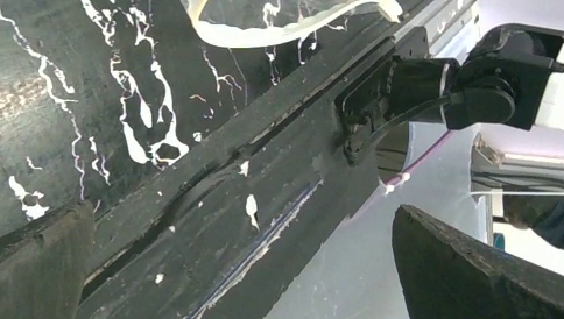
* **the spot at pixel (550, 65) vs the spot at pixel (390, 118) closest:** the spot at pixel (550, 65)
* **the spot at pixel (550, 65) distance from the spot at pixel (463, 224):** 0.437 metres
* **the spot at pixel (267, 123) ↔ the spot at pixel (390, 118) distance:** 0.168 metres
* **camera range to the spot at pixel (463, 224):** 0.791 metres
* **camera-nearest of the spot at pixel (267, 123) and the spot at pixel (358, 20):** the spot at pixel (267, 123)
